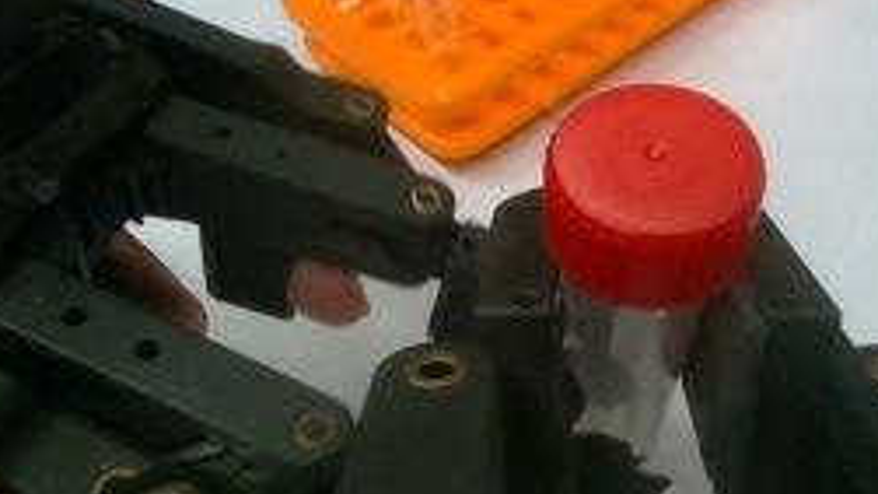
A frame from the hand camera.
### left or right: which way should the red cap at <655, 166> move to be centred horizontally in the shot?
Left.

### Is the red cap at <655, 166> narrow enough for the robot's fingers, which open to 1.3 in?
Yes.

